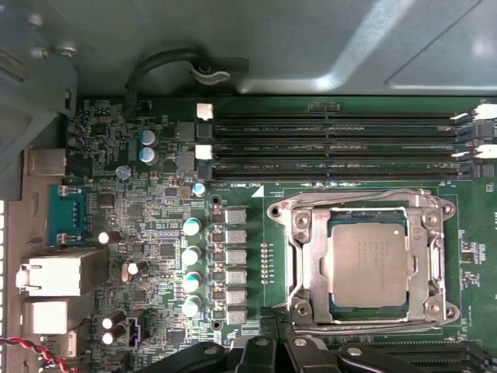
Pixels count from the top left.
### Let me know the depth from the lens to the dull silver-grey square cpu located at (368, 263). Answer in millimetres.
158

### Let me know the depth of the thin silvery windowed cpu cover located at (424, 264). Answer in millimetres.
160

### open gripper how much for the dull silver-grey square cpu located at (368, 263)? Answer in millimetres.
40

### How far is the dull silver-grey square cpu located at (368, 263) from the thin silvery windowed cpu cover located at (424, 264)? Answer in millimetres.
31

